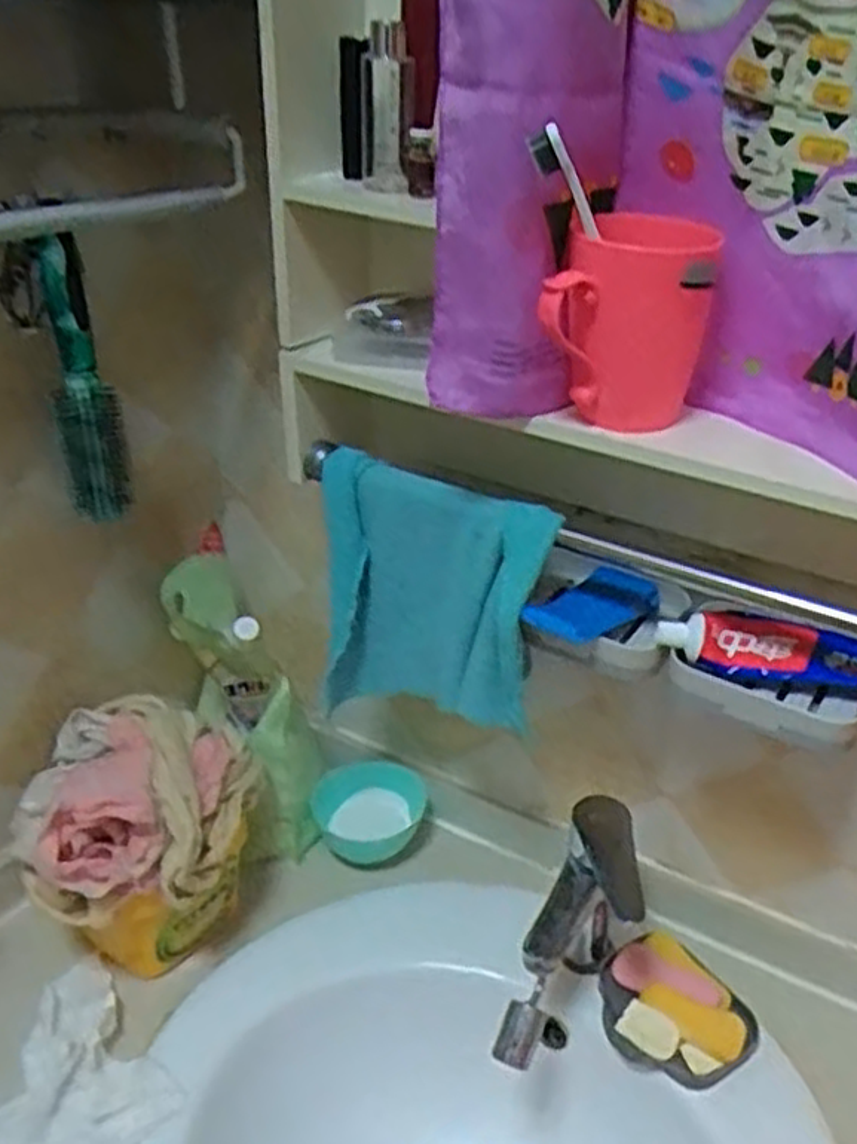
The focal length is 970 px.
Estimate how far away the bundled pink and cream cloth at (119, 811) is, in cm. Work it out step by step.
Endpoints: (15, 808), (251, 808)
Real size ≈ 17.5 cm
Size in the image = 251 - 15 = 236 px
Depth = focal length * real size / size in the image = 970 * 17.5 / 236 = 71.9 cm
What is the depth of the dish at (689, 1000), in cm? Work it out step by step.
Endpoints: (607, 959), (730, 1075)
Real size ≈ 12.9 cm
Size in the image = sqrt((730 - 607)^2 + (1075 - 959)^2) = 169 px
Depth = focal length * real size / size in the image = 970 * 12.9 / 169 = 74.0 cm
